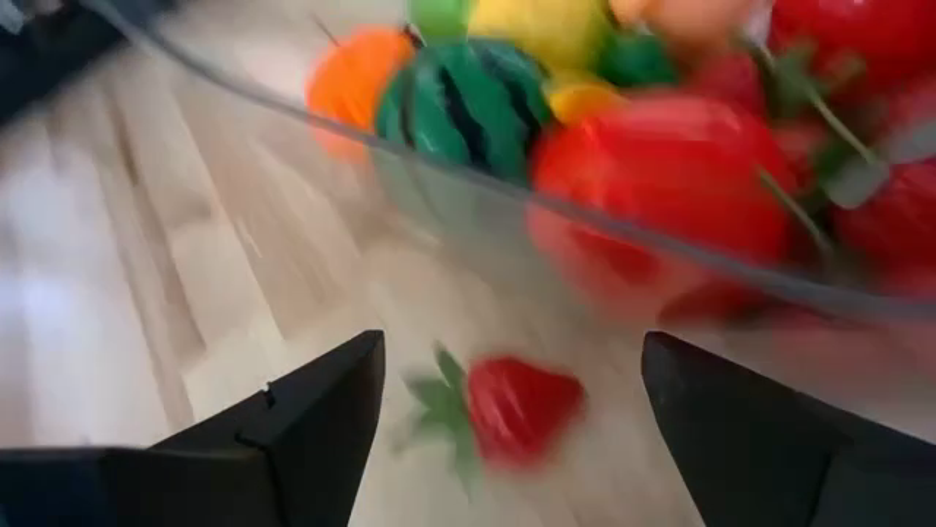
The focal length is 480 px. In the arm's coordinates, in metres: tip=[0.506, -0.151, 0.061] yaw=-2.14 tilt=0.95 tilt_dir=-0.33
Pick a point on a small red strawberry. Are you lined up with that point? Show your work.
Small red strawberry: at (505, 407)
Going straight down, the gripper lands at: (540, 389)
Offset right in the image ~ -0.008 m
Offset up in the image ~ -0.008 m
Image right, in the arm's axes = (cos(yaw), sin(yaw)) = (cos(-2.14), sin(-2.14)) = (-0.539, -0.842)
Image up, in the arm's axes = (-sin(yaw), cos(yaw)) = (0.842, -0.539)
Move = offset right * image right + offset up * image up = -0.008 * (-0.539, -0.842) + (-0.008) * (0.842, -0.539) = (-0.002, 0.011) m
Goal = tip + move = (0.506, -0.151) + (-0.002, 0.011) = (0.504, -0.140) m
Distance to move = sqrt((-0.002)**2 + 0.011**2) = 0.011 m
Lined up (within 0.02 m)? 0.011 < 0.02, so yes
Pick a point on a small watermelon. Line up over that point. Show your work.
Small watermelon: at (462, 110)
Going straight down, the gripper lands at: (540, 389)
Offset right in the image ~ -0.006 m
Offset up in the image ~ 0.060 m
Image right, in the arm's axes = (cos(yaw), sin(yaw)) = (cos(-2.14), sin(-2.14)) = (-0.539, -0.842)
Image up, in the arm's axes = (-sin(yaw), cos(yaw)) = (0.842, -0.539)
Move = offset right * image right + offset up * image up = -0.006 * (-0.539, -0.842) + 0.060 * (0.842, -0.539) = (0.054, -0.027) m
Goal = tip + move = (0.506, -0.151) + (0.054, -0.027) = (0.560, -0.178) m
Distance to move = sqrt(0.054**2 + (-0.027)**2) = 0.060 m
Lined up before moving (within 0.02 m)? 0.060 >= 0.02, so no
